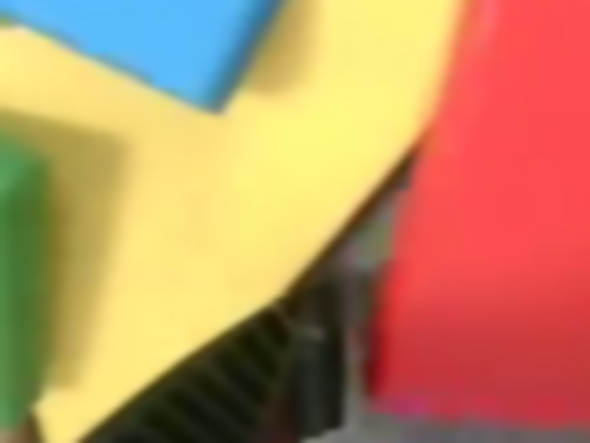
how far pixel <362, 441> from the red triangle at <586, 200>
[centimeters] about 5.2 centimeters
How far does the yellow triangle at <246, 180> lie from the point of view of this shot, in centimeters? about 10.9 centimeters
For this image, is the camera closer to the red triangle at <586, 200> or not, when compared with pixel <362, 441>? yes
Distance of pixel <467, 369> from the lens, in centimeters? about 11.5 centimeters
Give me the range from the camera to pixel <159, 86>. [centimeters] about 8.8 centimeters
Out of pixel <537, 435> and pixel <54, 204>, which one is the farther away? pixel <537, 435>
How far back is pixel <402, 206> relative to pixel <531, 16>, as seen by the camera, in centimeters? about 2.4 centimeters
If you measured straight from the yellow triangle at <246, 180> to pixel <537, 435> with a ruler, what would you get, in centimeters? about 5.8 centimeters
